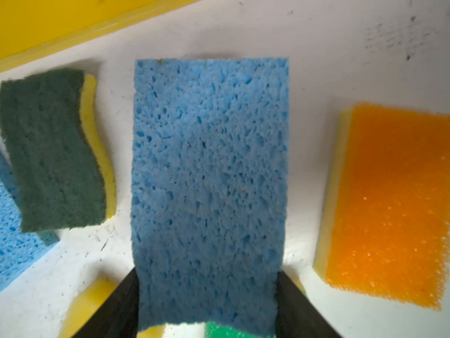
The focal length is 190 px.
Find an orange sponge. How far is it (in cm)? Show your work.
Pixel: (402, 153)
Endpoints: (374, 295), (410, 110)
Size in pixels = sqrt((410 - 374)^2 + (295 - 110)^2) = 188 px
Real size ≈ 11.3 cm
Depth = focal length * real size / size in pixels = 190 * 11.3 / 188 = 11.4 cm
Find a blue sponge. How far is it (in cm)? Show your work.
Pixel: (211, 108)
Endpoints: (132, 193), (286, 197)
Size in pixels = sqrt((286 - 132)^2 + (197 - 193)^2) = 154 px
Real size ≈ 7.1 cm
Depth = focal length * real size / size in pixels = 190 * 7.1 / 154 = 8.8 cm
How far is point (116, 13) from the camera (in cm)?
14.5
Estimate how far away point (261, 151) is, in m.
0.087
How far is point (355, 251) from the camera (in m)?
0.125
